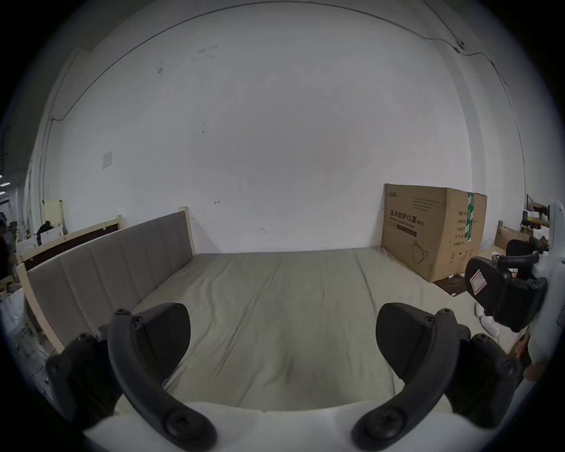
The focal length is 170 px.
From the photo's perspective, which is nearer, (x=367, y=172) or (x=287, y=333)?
(x=287, y=333)

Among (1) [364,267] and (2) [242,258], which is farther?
(2) [242,258]

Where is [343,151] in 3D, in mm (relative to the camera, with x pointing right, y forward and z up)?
(423, 1048, 523)

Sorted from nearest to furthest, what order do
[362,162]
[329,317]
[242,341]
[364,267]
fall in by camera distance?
[242,341], [329,317], [364,267], [362,162]

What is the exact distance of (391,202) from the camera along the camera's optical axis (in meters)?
1.033

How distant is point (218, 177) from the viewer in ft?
3.595

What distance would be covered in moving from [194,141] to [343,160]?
3.598 feet

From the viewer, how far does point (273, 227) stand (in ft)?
3.870

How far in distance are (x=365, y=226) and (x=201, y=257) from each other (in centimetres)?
124.9

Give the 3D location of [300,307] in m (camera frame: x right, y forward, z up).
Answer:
(0.070, 0.610, -0.317)

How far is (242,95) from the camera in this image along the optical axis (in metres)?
0.946

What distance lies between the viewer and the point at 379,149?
1025mm

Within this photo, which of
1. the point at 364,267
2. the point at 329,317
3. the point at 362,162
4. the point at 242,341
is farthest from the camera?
the point at 362,162

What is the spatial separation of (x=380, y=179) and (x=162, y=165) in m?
1.706

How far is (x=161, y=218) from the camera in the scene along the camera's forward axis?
2.762 ft

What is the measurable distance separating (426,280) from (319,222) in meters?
0.792

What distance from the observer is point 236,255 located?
3.794ft

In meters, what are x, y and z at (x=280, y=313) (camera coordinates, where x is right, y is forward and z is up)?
(-0.009, 0.579, -0.328)

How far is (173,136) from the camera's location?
1.011 metres

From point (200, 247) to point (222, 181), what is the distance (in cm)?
55.0

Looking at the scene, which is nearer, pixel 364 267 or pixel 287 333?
pixel 287 333

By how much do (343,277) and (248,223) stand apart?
0.725 metres

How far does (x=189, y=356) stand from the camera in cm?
35.3
